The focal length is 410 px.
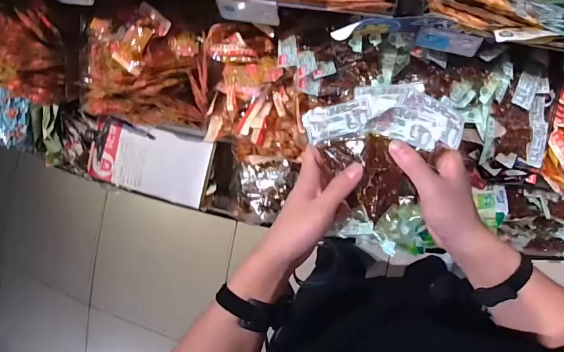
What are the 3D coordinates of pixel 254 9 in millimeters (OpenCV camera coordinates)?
(-37, -207, 479)

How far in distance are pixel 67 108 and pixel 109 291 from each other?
1.19 m

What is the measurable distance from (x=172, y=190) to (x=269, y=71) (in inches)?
15.59

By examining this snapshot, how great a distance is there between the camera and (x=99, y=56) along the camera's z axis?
697 mm

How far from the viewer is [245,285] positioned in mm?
404

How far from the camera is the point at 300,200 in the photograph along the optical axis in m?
0.40

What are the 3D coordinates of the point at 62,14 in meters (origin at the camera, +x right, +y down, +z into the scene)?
(-0.446, -0.295, 0.676)

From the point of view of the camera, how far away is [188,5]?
640 millimetres

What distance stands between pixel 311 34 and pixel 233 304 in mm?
407

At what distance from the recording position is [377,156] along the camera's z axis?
1.248ft

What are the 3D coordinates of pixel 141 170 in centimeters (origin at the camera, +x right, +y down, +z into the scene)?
(-32.1, -0.4, 89.4)

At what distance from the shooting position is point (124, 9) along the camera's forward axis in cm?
67.8

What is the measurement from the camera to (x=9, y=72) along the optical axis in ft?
2.17

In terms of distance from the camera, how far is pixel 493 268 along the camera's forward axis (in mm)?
364

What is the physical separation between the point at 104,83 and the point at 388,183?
1.880ft

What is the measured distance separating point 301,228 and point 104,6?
1.942ft

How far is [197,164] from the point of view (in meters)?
0.89
